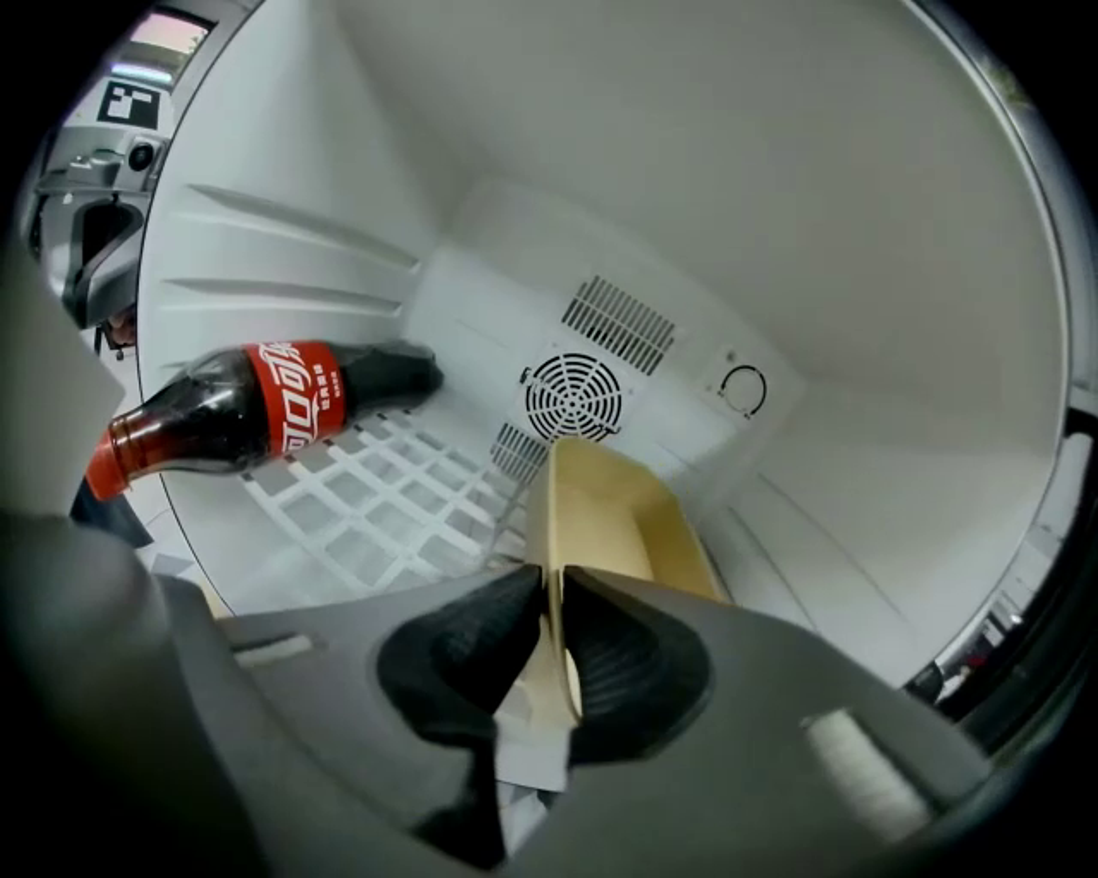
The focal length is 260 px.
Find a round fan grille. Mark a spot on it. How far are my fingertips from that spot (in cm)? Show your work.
Where the fingertips would meet: at (535, 559), depth ≈ 10.7 cm
Round fan grille: at (572, 396), depth ≈ 22.3 cm
Forward = object depth - fingertip depth = 22.3 - 10.7 = 11.6 cm
Right of the fingertips ≈ 2.5 cm
Down from the fingertips ≈ -8.9 cm
Distance = √(forward² + right² + down²) = √(11.6² + 2.5² + (-8.9)²) = 14.8 cm
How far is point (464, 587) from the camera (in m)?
0.080
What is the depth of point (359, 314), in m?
0.163
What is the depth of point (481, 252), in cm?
19.1
